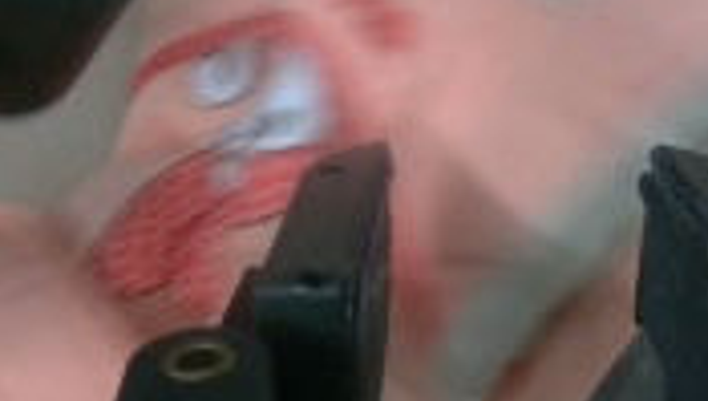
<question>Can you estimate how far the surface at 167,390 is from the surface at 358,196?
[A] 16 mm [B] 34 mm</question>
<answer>B</answer>
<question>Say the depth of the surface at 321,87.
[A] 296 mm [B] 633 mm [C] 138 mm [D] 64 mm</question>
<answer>C</answer>
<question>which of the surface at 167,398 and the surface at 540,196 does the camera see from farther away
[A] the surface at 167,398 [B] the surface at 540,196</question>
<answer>B</answer>
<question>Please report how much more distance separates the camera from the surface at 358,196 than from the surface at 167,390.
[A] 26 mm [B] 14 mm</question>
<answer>A</answer>
